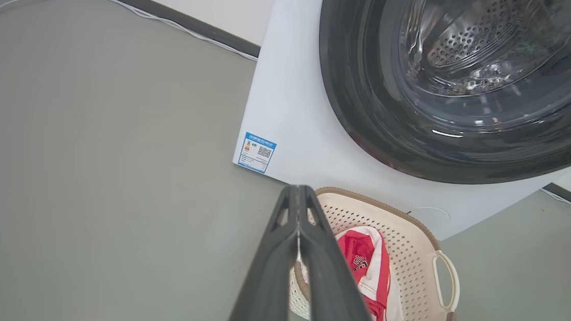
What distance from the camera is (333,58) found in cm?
34.5

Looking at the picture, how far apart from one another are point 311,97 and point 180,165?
34.4 centimetres

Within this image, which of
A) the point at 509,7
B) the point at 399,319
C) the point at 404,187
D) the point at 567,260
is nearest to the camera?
the point at 509,7

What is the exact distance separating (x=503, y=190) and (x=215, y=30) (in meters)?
0.995

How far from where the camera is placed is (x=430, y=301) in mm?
442

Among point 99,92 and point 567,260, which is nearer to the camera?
point 99,92

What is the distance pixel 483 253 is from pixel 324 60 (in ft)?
2.385

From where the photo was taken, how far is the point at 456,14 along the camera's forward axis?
32.2 cm

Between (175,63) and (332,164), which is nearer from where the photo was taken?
(332,164)

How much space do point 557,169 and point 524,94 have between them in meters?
0.136

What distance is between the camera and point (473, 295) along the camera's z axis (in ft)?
1.907

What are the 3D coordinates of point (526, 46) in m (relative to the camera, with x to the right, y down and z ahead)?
(0.350, -0.166, 0.326)

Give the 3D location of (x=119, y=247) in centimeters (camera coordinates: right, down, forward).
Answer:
(-28.9, 15.0, 44.6)

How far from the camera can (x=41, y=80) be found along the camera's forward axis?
1.995 ft

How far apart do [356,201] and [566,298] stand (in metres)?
0.794

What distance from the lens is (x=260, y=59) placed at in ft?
1.317

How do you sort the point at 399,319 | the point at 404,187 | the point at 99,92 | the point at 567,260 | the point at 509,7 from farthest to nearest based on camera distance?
the point at 567,260, the point at 99,92, the point at 404,187, the point at 399,319, the point at 509,7

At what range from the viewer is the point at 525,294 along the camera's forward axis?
0.625m

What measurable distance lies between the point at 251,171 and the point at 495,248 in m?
0.747

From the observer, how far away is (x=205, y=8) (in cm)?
90.3

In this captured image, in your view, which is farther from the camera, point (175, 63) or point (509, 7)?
point (175, 63)

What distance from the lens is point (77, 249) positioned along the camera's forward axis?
16.70 inches

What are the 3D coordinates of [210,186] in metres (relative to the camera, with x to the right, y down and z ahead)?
(-0.168, 0.057, 0.569)
